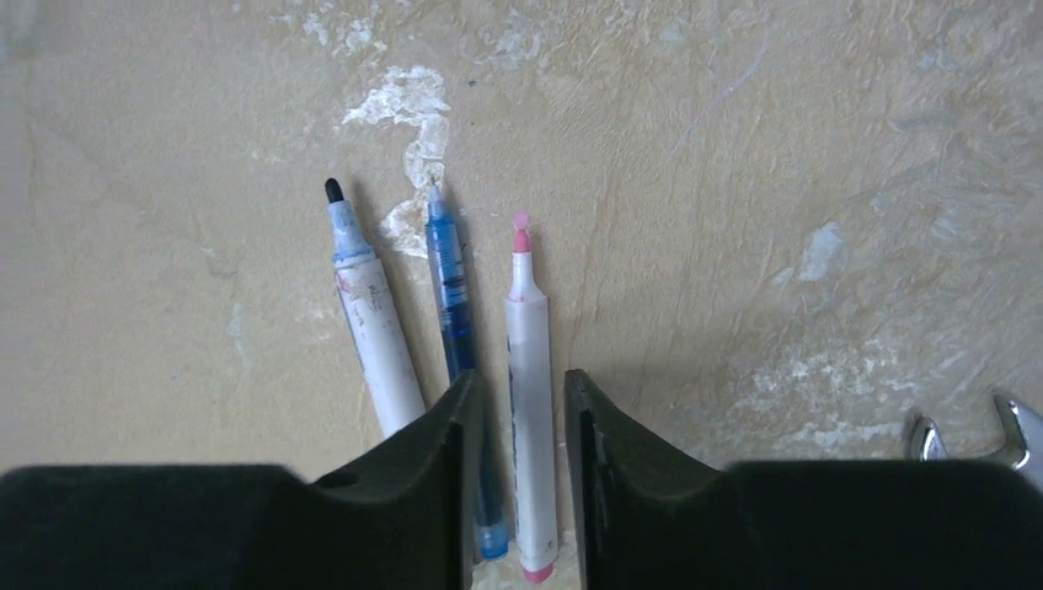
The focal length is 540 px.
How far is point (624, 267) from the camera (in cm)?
15.2
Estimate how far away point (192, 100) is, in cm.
17.2
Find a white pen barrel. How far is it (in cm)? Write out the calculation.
Position in the image: (370, 314)
Edges: (358, 353), (404, 339)
Size in the image = √((404 - 358)² + (353 - 339)²) = 48 px
Actual size ≈ 1.4 cm
Distance = focal length · actual size / size in the image = 540 · 1.4 / 48 = 15.8 cm
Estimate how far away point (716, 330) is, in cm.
15.0
